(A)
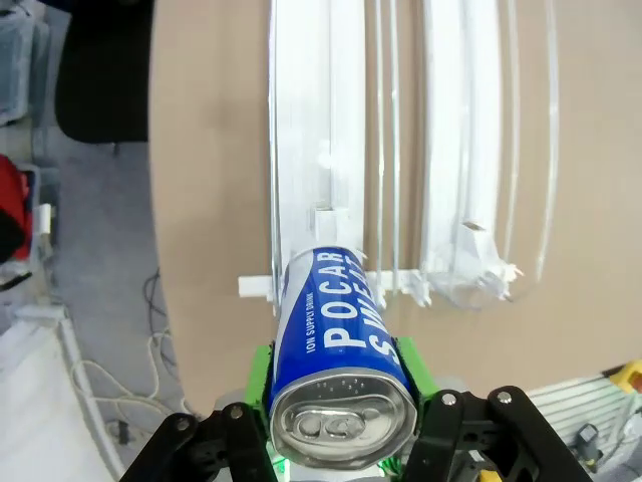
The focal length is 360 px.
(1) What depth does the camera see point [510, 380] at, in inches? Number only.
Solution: 14.1
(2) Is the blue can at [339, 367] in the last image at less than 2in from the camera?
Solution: no
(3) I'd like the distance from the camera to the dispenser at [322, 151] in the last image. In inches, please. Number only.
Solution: 10.2
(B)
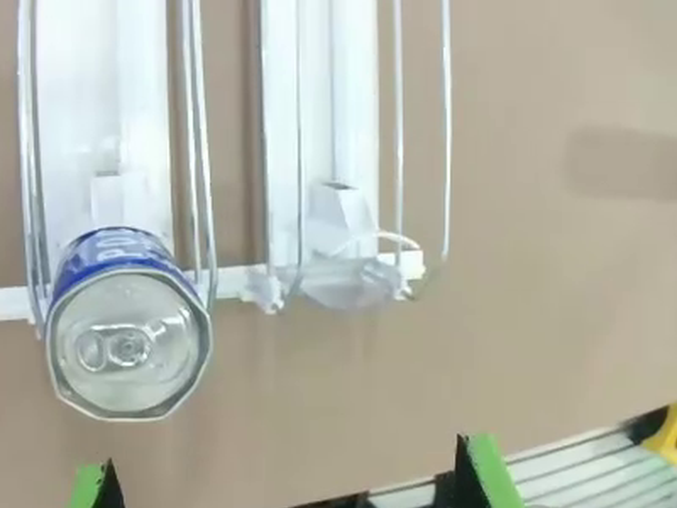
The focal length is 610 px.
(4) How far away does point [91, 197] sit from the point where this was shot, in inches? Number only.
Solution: 11.3
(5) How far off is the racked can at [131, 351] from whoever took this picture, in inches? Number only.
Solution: 6.9
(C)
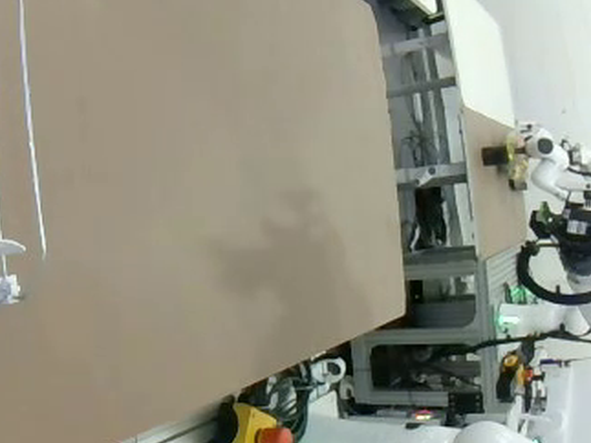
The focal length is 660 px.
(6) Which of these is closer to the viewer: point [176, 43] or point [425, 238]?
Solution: point [176, 43]
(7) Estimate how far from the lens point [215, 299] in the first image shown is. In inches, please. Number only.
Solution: 11.6
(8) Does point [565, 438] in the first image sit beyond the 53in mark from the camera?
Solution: no
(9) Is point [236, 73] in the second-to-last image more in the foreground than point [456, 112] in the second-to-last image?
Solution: yes
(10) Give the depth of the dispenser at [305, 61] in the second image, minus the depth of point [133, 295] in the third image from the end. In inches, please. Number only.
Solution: -35.1
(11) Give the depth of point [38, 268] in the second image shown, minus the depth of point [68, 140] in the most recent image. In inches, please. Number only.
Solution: -10.3
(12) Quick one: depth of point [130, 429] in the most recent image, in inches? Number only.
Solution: 22.7
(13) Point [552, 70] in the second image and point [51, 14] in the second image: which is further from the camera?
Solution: point [552, 70] in the second image
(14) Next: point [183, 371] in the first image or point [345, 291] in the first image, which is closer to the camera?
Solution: point [345, 291] in the first image
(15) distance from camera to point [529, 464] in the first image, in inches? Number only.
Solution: 3.0
